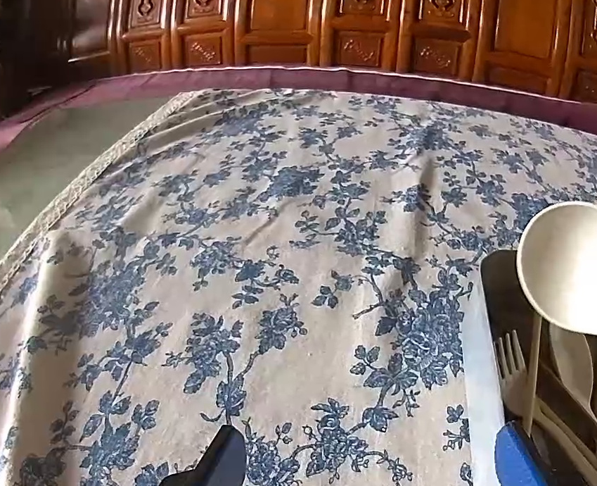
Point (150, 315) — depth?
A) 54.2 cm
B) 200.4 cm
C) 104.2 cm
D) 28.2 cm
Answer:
D) 28.2 cm
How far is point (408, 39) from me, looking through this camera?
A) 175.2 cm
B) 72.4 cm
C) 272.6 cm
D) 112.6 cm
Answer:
D) 112.6 cm
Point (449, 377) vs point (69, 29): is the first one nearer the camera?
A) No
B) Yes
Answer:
B) Yes
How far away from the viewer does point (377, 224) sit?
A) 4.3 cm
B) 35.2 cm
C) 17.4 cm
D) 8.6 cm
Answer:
B) 35.2 cm
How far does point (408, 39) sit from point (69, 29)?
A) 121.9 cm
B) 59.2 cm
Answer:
A) 121.9 cm
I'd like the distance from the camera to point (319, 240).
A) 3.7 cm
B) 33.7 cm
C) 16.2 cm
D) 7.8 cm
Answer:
B) 33.7 cm
